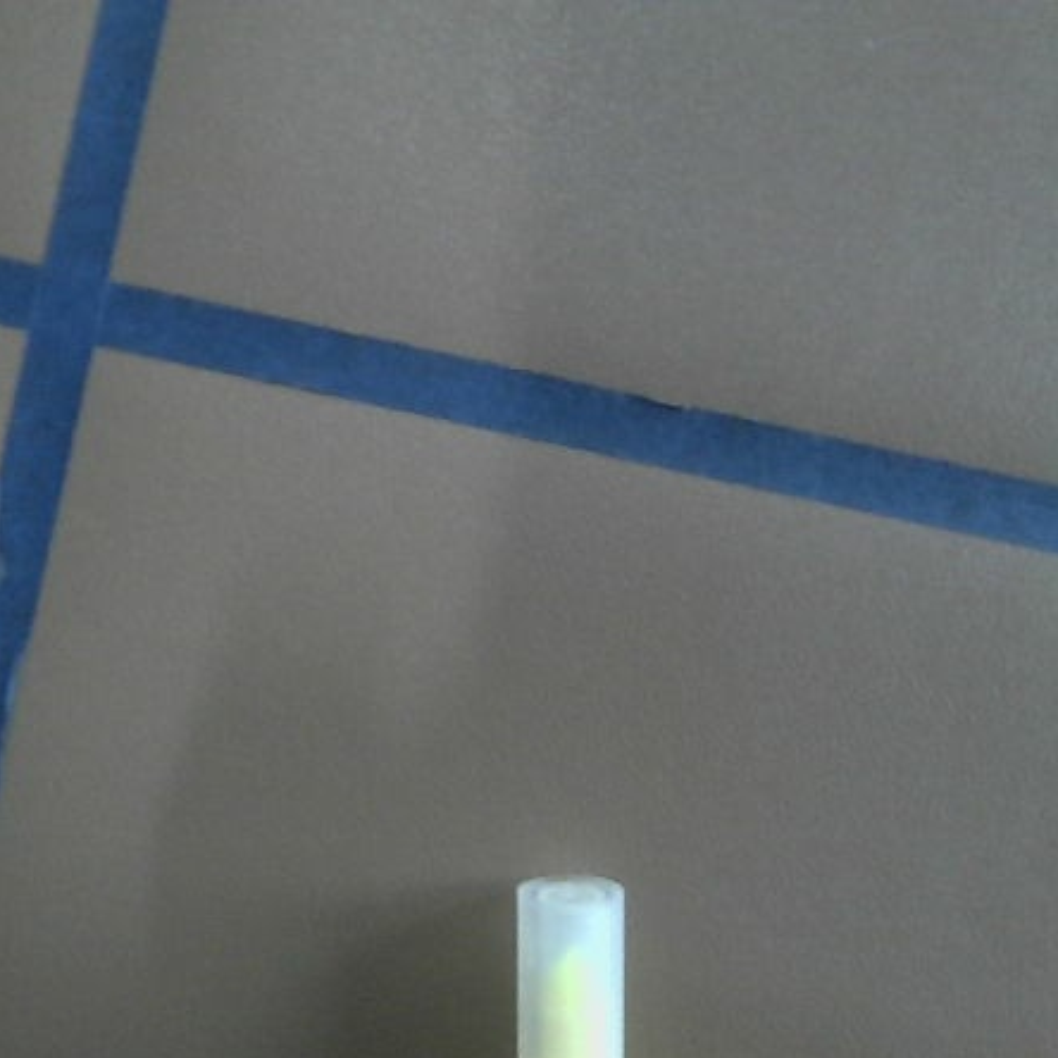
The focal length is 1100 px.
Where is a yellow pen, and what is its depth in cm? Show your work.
Pixel: (573, 1002)
Endpoints: (518, 1010), (623, 1010)
Size in pixels = 623 − 518 = 105 px
Real size ≈ 1.6 cm
Distance = focal length × real size ÷ size in pixels = 1100 × 1.6 ÷ 105 = 16.8 cm
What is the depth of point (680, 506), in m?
0.169
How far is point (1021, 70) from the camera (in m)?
0.170
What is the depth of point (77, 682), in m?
0.167
